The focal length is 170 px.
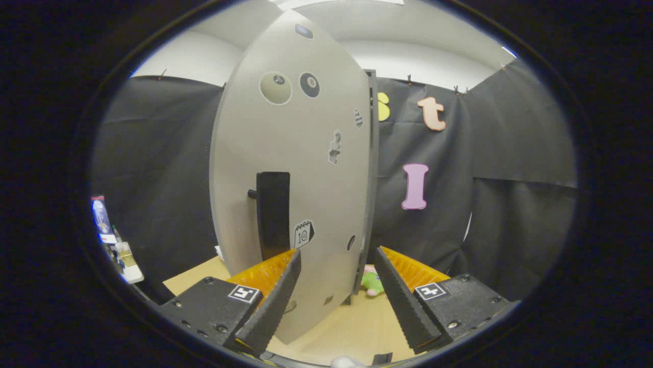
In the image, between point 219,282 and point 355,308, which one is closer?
point 219,282

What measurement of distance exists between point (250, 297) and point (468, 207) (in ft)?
3.939

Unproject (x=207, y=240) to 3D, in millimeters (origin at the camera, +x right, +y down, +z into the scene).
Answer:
(-902, 413, 914)

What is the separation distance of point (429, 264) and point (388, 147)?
37.44 inches

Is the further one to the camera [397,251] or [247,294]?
[397,251]

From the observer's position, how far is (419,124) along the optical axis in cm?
86.5

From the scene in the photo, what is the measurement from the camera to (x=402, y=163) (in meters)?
0.914

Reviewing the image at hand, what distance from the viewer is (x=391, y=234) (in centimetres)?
96.1

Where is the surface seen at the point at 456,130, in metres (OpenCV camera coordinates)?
(0.811, -0.449, 0.798)

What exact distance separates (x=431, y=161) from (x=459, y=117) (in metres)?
0.459

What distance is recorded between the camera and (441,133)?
2.724 ft

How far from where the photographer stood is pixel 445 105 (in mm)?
794

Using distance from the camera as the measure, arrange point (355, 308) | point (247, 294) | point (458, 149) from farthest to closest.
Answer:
point (458, 149) → point (355, 308) → point (247, 294)

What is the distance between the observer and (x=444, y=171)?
85.1 centimetres

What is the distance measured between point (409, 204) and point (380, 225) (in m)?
0.224

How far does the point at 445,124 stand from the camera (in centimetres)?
81.4
